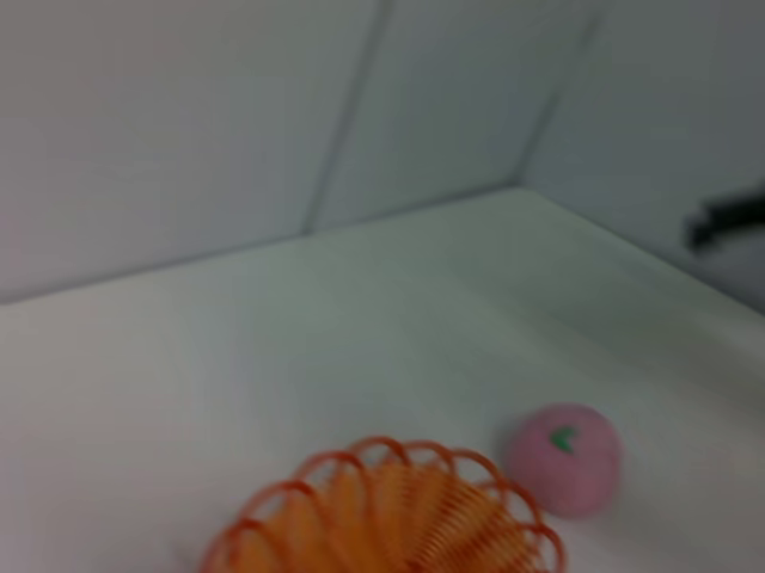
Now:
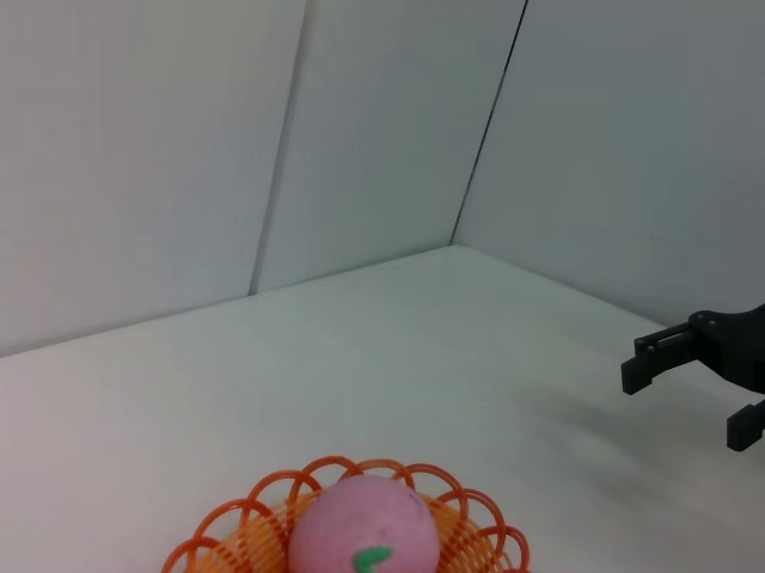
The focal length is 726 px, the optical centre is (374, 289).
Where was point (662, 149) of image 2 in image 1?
[757, 110]
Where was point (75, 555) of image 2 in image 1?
[128, 516]
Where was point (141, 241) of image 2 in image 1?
[203, 180]
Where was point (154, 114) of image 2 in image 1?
[226, 49]
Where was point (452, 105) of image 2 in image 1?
[535, 41]
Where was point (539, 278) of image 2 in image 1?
[602, 231]
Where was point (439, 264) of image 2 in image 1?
[499, 208]
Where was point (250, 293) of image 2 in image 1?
[305, 230]
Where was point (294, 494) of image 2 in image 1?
[343, 474]
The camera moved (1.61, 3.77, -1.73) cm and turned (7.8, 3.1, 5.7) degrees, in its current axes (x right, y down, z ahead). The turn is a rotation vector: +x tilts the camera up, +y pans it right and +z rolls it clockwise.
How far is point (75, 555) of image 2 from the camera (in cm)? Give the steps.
In image 1: (128, 516)
Lens distortion: small
Corrected for the turn = (128, 516) rotated by (-7.8, -3.1, -5.7) degrees = (99, 664)
Parallax in y = 664 - 555 = 109 px
Pixels from centre = 664 - 289 = 375 px
Depth = (focal length × move down - pixels from centre × move ahead) / parallax = (726 × 3.77 - 375 × (-1.73)) / 109 = (2737.02 - (-648.75)) / 109 = 3385.77 / 109 = 31.1 cm
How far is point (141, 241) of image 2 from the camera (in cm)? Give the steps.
In image 1: (203, 180)
Lens distortion: small
Corrected for the turn = (203, 180) rotated by (-7.8, -3.1, -5.7) degrees = (158, 298)
Parallax in y = 298 - 241 = 57 px
Pixels from centre = 298 - 289 = 9 px
Depth = (focal length × move down - pixels from centre × move ahead) / parallax = (726 × 3.77 - 9 × (-1.73)) / 57 = (2737.02 - (-15.57)) / 57 = 2752.59 / 57 = 48.3 cm
